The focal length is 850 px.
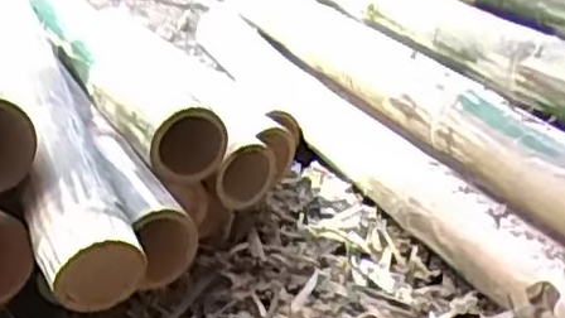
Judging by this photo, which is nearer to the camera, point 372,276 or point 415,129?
point 372,276

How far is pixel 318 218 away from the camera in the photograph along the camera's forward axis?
1302 millimetres

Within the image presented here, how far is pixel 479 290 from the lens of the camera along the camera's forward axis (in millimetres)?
1117

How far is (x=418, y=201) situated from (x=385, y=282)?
11.9 centimetres

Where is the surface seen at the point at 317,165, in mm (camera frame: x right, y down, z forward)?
(58, 12, 1429)

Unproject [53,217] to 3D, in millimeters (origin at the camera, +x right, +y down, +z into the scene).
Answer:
(-228, 58, 848)

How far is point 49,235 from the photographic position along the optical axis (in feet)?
2.75

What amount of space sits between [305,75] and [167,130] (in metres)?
0.60

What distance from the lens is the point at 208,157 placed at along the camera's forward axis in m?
1.09

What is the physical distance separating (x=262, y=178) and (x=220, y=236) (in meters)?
0.18

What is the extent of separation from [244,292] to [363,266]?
0.567ft

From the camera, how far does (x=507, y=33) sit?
1209mm

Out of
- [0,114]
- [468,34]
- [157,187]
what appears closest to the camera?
[0,114]

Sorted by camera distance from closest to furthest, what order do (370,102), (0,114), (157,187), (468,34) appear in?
(0,114), (157,187), (468,34), (370,102)

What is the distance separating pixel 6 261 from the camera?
2.959 ft

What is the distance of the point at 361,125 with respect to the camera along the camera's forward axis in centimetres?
142.3

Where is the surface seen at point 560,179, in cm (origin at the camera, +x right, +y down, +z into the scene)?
(32.8, 2.5, 100.6)

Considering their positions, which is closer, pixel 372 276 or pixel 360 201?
pixel 372 276

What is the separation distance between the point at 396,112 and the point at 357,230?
199mm

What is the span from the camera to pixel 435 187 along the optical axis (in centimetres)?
117.2

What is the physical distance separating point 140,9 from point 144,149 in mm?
1492

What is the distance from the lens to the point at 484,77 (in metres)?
1.22

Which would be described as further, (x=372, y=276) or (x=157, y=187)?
(x=372, y=276)
